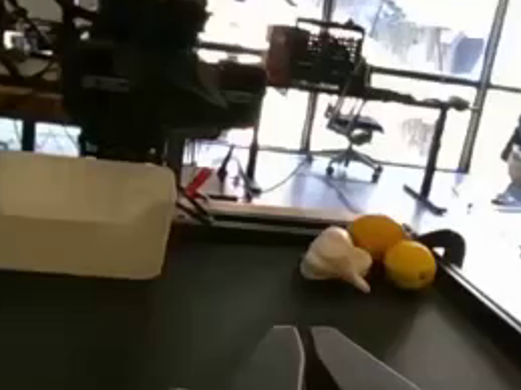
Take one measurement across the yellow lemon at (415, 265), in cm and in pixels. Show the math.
Actual size ≈ 5.2 cm
Edges: (385, 265), (435, 265)
Size in the image = 435 − 385 = 50 px
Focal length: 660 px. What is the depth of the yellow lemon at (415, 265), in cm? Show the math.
Depth = focal length × actual size / size in the image = 660 × 5.2 / 50 = 68.6 cm
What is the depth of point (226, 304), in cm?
59.4
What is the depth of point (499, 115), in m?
4.255
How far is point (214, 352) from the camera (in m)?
0.503
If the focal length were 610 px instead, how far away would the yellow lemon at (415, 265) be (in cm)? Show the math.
Depth = focal length × actual size / size in the image = 610 × 5.2 / 50 = 63.4 cm
